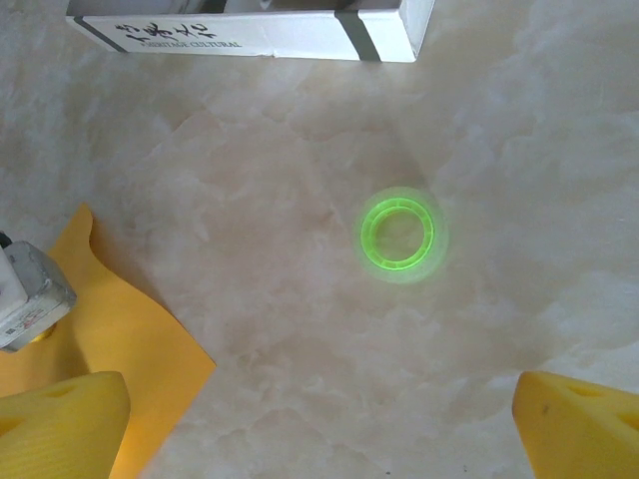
### Left or right of the gripper: the paper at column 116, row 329? Tell me briefly.
Easy: left.

### How far is the paper from me, looking through this camera? Measure in inches. A rough figure will do. Answer in a sentence.
The depth is 11 inches.

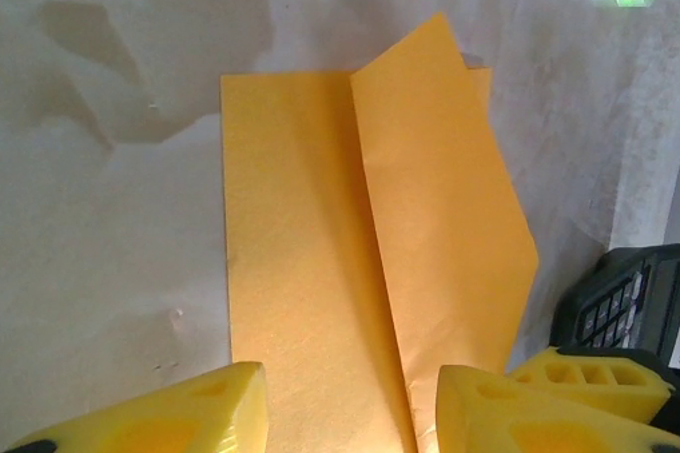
### Left or right of the gripper: the calculator at column 628, row 304? Tell me briefly.
Easy: right.

### How far is the paper at column 424, row 230 from me, looking through this camera? Measure in inches. A rough figure will do. Answer in a sentence.
The depth is 6 inches.

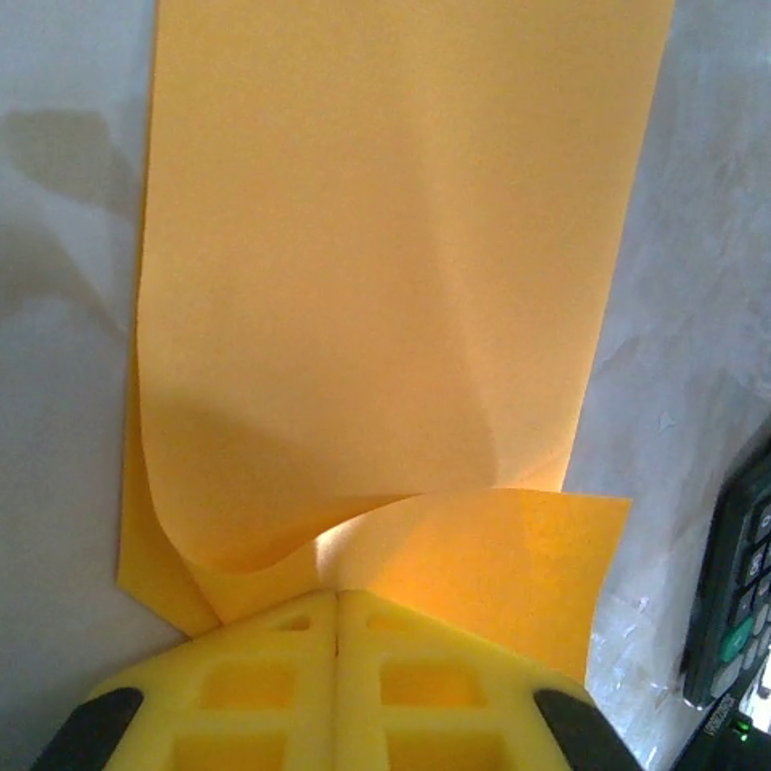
### How far is the paper at column 389, row 180 from me, looking through this camera? Measure in inches. A rough figure will do. Answer in a sentence.
The depth is 3 inches.

